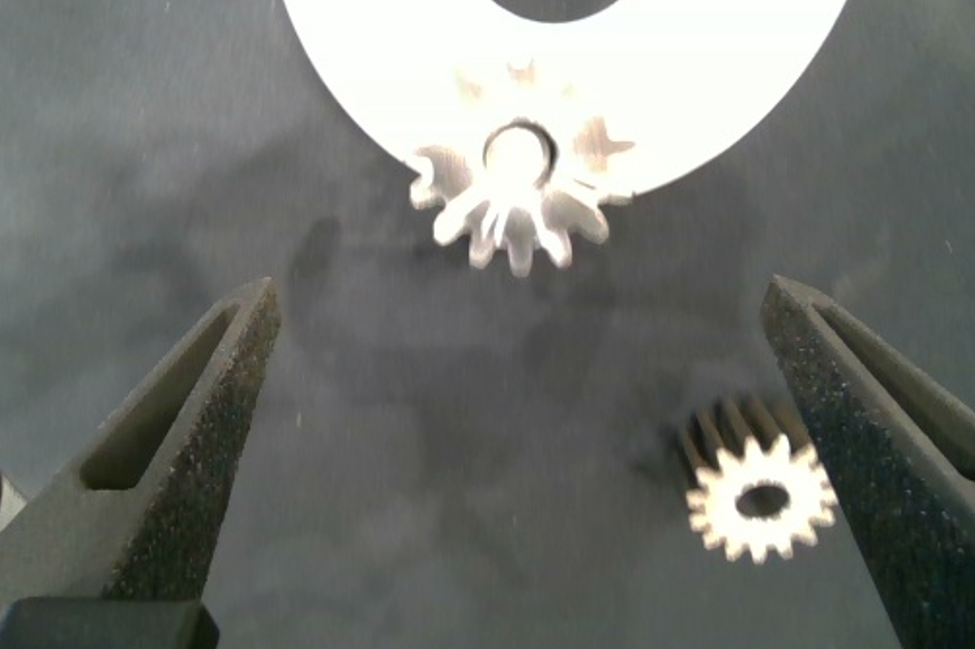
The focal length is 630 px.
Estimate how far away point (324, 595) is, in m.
0.241
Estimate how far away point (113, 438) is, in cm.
8.4
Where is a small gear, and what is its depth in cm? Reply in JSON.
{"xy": [516, 171], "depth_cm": 13.0}
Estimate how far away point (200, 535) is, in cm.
8.8
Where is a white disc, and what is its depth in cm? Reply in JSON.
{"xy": [689, 57], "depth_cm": 15.4}
